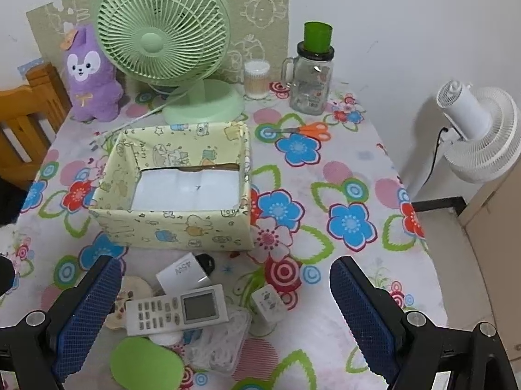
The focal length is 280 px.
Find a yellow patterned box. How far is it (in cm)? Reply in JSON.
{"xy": [180, 228], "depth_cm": 33.2}
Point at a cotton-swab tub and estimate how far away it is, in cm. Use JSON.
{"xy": [256, 79], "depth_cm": 56.7}
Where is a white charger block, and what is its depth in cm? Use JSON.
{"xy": [180, 272], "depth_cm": 34.0}
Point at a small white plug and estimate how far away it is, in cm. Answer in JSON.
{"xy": [268, 302], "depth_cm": 31.2}
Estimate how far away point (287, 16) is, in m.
0.53
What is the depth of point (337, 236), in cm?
38.4
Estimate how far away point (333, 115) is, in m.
0.56
